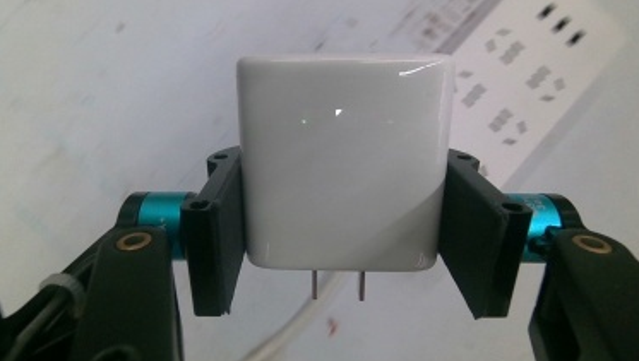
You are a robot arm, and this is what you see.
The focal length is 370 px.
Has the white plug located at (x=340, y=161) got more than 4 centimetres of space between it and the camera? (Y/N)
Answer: Y
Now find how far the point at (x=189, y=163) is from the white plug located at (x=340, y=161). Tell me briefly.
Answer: Best guess: 20.6 centimetres.
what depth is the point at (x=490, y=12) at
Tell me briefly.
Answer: It's about 30.3 centimetres away.
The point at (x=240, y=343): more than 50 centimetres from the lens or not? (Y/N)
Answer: N
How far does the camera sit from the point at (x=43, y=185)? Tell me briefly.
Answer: It's about 25.7 centimetres away.
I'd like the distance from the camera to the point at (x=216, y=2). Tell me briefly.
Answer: 28.0 centimetres from the camera.
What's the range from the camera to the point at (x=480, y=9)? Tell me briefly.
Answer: Estimated at 30.2 centimetres.
